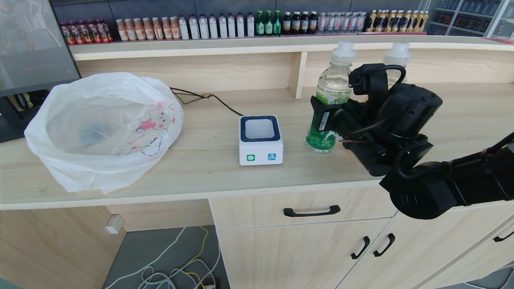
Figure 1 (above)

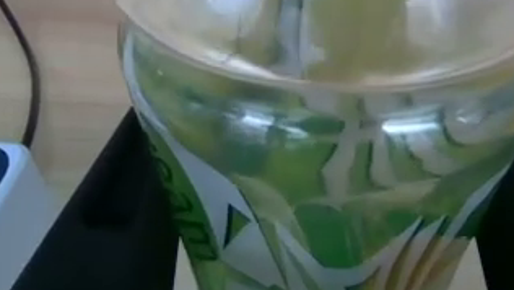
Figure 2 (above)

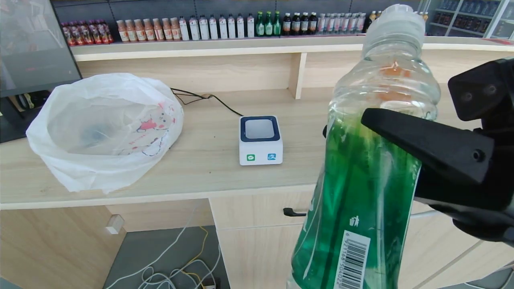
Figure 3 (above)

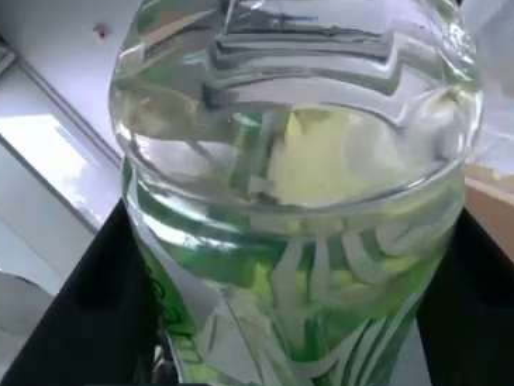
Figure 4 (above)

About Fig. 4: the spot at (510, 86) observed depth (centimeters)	51.9
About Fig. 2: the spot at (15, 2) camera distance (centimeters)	42.6
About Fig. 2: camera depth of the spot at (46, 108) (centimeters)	32.1
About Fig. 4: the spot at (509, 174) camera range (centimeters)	48.2
